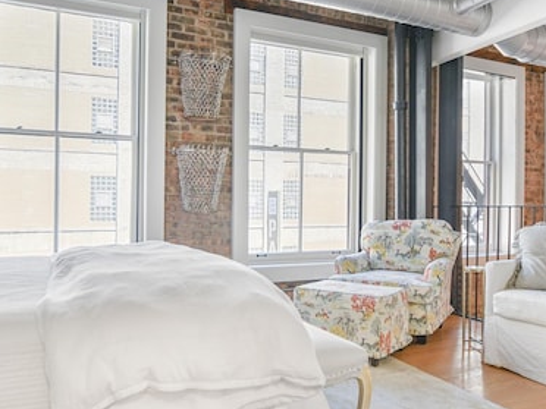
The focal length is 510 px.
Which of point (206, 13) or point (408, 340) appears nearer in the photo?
point (408, 340)

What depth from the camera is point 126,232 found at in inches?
166

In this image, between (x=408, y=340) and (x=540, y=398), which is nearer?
(x=540, y=398)

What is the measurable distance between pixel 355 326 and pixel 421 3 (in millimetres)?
2419

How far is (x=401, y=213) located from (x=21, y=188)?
328 centimetres

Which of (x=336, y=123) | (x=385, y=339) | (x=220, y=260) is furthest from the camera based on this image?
(x=336, y=123)

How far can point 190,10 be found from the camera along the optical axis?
14.1ft

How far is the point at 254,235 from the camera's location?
4696mm

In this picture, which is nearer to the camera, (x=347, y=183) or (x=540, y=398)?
(x=540, y=398)

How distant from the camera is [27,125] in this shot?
389 cm

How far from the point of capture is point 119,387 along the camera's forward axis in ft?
4.42

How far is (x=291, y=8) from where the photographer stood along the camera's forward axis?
4.66 metres

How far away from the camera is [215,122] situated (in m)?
4.36

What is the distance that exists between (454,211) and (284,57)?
7.21ft

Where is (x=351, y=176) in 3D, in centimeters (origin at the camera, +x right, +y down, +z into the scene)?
(79, -28, 512)

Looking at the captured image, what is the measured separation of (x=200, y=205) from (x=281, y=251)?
96 cm

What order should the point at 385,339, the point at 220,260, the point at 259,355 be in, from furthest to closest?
the point at 385,339, the point at 220,260, the point at 259,355

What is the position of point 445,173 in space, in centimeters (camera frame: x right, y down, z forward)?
(168, -30, 497)

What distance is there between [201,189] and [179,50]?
116 centimetres

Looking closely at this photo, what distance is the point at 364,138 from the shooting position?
16.9 ft

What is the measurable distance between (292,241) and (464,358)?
74.9 inches

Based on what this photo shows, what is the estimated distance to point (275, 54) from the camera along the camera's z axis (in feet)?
15.6

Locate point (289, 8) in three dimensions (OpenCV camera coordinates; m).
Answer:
(0.15, -1.78, 4.65)
